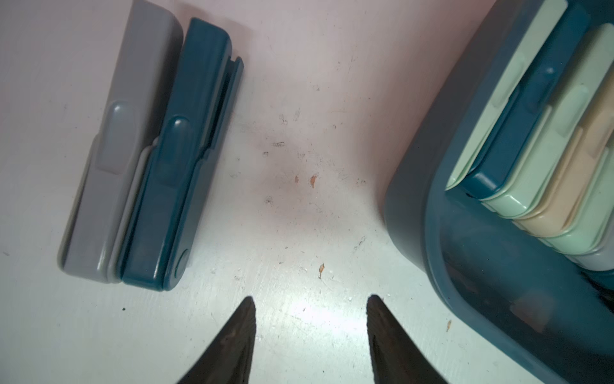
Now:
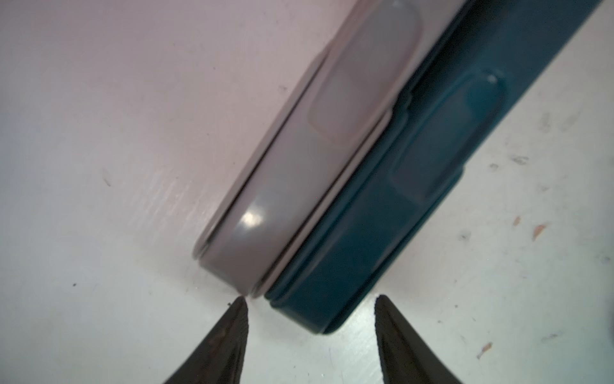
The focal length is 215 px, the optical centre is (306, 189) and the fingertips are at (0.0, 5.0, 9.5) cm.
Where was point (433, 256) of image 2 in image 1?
[254, 220]
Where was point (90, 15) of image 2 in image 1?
out of view
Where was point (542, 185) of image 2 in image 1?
[301, 153]
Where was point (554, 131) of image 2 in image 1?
[291, 122]
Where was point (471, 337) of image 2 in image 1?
[307, 265]
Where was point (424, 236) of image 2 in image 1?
[242, 209]
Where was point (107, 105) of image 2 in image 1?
out of view
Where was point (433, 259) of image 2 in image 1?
[255, 222]
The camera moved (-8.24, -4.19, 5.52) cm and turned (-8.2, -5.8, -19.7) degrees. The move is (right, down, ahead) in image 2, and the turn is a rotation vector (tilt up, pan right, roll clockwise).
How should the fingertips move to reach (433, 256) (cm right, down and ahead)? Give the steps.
Match in image 1: (254, 220)
Lens distortion: small
Corrected for the turn = (254, 220) rotated by (8.2, 5.8, 19.7) degrees = (274, 174)
Shift in x = 274 - 433 = -159 px
Pixels from centre = 274 - 306 = -32 px
Depth = (focal length × move right - pixels from centre × move ahead) / shift = (215 × (-8.24) - (-32) × 5.52) / (-159) = (-1771.6 - (-176.64)) / (-159) = -1594.96 / (-159) = 10.0 cm
Right of the camera ≈ 5.9 cm
Down from the camera ≈ 2.9 cm
Offset = (right, down, depth) - fingertips = (5.9, 2.9, 10.0) - (0.0, 5.0, 9.5) = (5.9, -2.1, 0.5) cm
Would the fingertips close on that exact spot? no
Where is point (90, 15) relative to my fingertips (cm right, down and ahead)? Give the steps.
Match in image 1: out of view, so can't triangulate
Estimated depth ≈ 7.9 cm
Right of the camera ≈ -8.0 cm
Down from the camera ≈ -6.0 cm
Offset = (right, down, depth) - fingertips = (-8.0, -6.0, 7.9) - (0.0, 5.0, 9.5) = (-8.0, -11.0, -1.6) cm
Would the fingertips close on that exact spot? no
